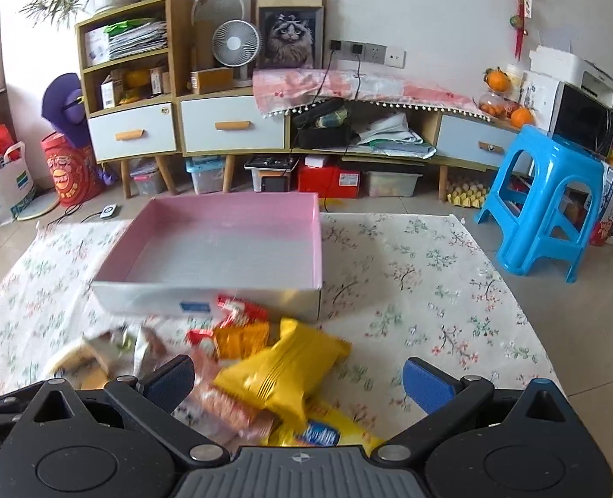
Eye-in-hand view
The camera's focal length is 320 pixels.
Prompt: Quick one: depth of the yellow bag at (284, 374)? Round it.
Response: about 21 cm

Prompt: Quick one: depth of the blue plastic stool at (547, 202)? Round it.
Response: about 79 cm

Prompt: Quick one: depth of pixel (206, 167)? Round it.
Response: about 118 cm

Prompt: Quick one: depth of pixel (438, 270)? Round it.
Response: about 40 cm

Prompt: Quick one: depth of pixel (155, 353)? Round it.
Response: about 22 cm

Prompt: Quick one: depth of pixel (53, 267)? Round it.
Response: about 39 cm

